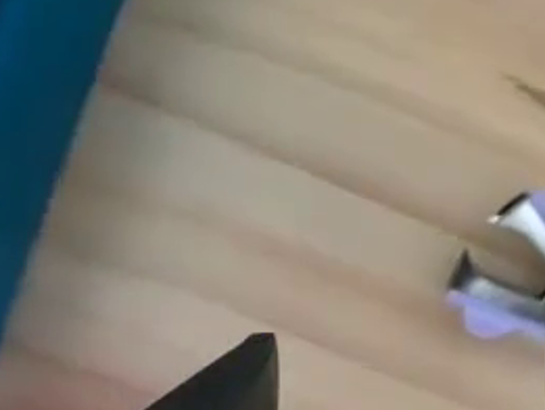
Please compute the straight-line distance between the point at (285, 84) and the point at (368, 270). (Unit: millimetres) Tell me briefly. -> Just about 66 mm.
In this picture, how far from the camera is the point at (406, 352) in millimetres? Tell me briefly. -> Looks like 217 mm.
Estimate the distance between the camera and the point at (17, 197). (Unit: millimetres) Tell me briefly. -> I'd say 208 mm.
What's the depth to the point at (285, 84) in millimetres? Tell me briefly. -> Estimated at 222 mm.
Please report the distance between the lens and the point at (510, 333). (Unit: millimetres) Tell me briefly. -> About 212 mm from the camera.
